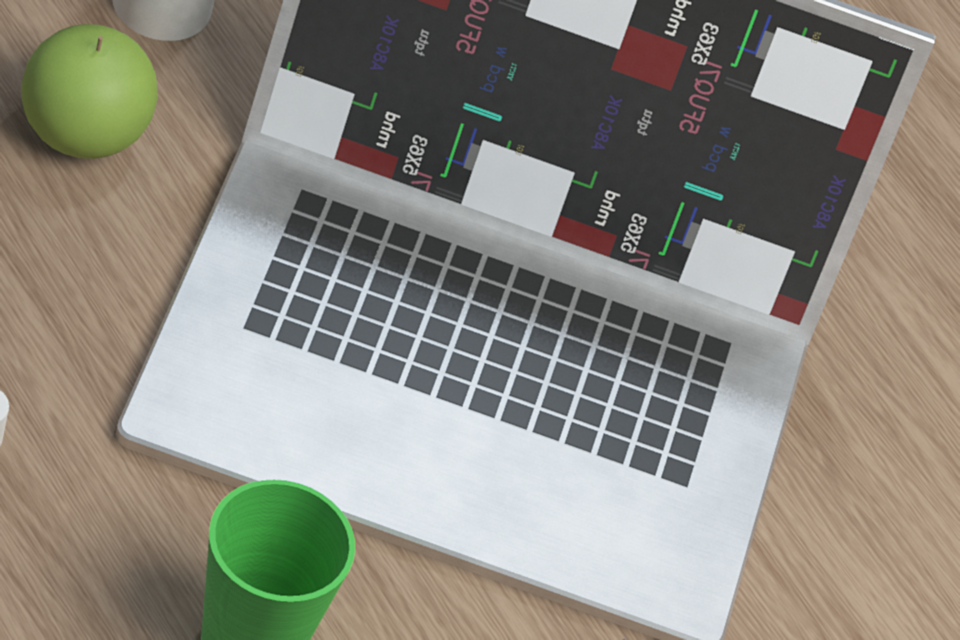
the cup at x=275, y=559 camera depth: 2.0 metres.
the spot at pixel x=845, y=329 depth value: 2.2 metres.
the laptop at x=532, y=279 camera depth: 2.2 metres.
